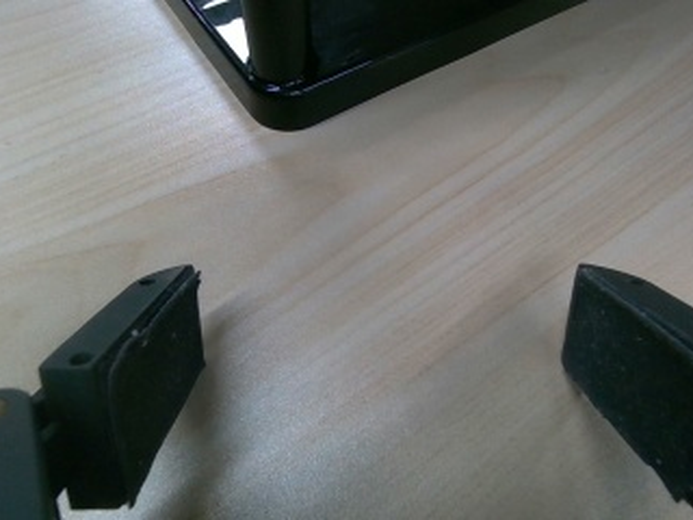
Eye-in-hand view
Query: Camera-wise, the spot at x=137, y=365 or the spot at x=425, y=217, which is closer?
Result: Going with the spot at x=137, y=365.
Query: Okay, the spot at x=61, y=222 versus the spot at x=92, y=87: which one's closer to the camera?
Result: The spot at x=61, y=222 is closer.
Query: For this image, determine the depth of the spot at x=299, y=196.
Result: 12.4 centimetres, roughly.
